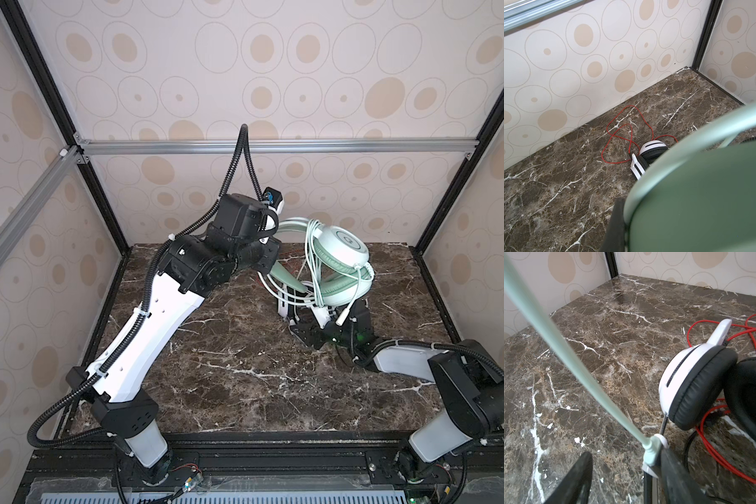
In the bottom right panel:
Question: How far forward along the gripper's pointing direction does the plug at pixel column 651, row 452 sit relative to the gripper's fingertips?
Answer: 25 millimeters along the approach axis.

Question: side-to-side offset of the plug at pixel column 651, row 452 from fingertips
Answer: Best guess: 24 millimeters right.

